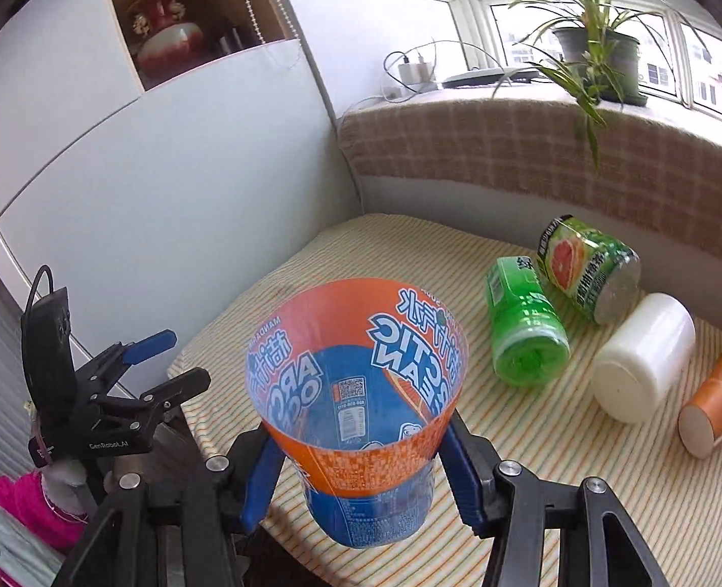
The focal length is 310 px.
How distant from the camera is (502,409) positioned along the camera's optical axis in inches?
8.70

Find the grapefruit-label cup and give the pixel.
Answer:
[586,271]

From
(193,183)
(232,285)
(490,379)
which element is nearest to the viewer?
(490,379)

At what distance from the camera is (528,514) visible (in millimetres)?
50

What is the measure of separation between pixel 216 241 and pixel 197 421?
0.303m

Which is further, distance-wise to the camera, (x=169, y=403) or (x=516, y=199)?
(x=516, y=199)

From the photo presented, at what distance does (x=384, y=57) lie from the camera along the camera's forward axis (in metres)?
0.584

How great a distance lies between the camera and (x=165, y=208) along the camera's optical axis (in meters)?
0.409

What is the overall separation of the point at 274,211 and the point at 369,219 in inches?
6.92

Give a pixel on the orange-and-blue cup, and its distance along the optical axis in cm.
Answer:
(358, 402), 11.6 cm

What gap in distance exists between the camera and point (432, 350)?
0.349ft

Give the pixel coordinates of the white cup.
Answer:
[642,359]

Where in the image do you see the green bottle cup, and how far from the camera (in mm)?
(525,337), 200 mm

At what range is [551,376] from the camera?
0.688 ft

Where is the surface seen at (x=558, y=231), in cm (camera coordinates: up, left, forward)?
(6.7, -19.8, 26.7)

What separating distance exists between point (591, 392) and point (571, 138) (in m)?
0.285

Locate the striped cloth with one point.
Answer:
(628, 470)

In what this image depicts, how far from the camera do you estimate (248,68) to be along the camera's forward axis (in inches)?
16.70

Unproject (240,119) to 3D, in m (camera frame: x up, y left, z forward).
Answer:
(0.306, 0.205, 0.451)

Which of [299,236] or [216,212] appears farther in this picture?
[299,236]

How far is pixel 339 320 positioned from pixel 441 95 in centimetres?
50.7

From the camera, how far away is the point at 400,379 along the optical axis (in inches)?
4.50
